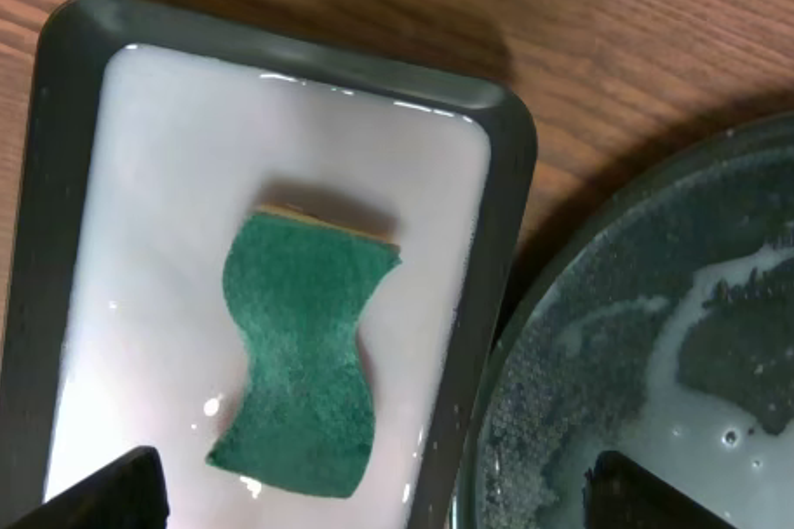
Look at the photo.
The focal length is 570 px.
the sponge near [305, 272] left-right offset from the gripper axis (mm): left: 28
forward reach from fingertips to the sponge near [305, 272] (mm): 135
